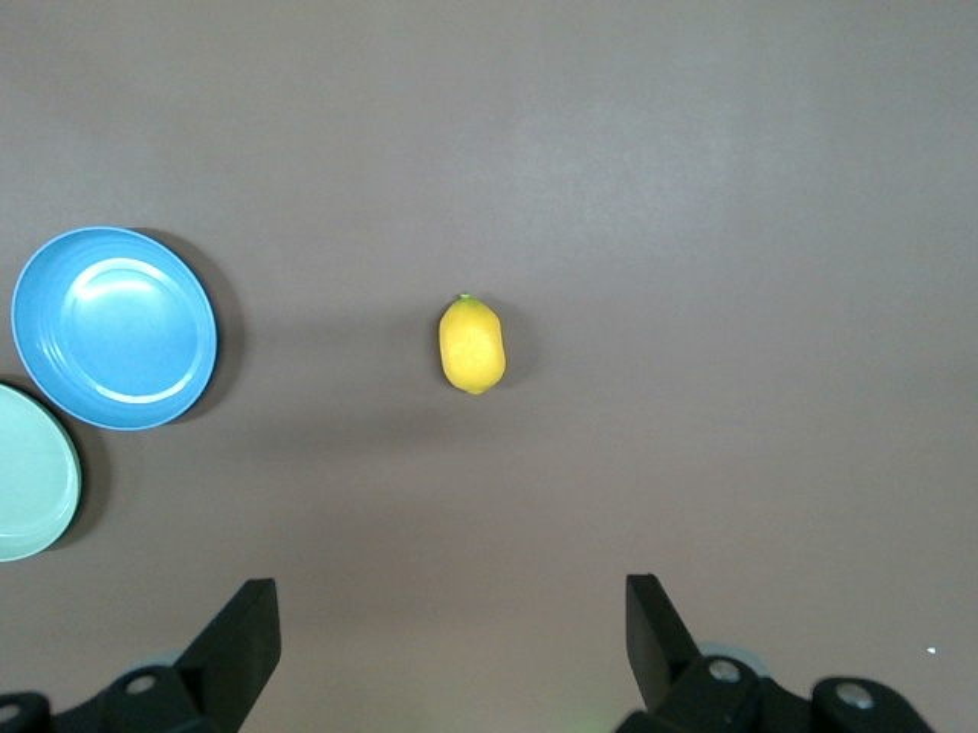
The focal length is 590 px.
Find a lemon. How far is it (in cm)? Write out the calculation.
Pixel: (472, 345)
Endpoints: (464, 293), (478, 394)
Apparent size = sqrt((478 - 464)^2 + (394 - 293)^2) = 102 px
Physical size: about 9.5 cm
Distance from the camera = focal length * physical size / apparent size = 590 * 9.5 / 102 = 55.0 cm
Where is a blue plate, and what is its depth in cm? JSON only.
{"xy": [116, 326], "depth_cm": 57.7}
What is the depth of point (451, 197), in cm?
55.2
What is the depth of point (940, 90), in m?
0.52
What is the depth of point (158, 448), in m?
0.61
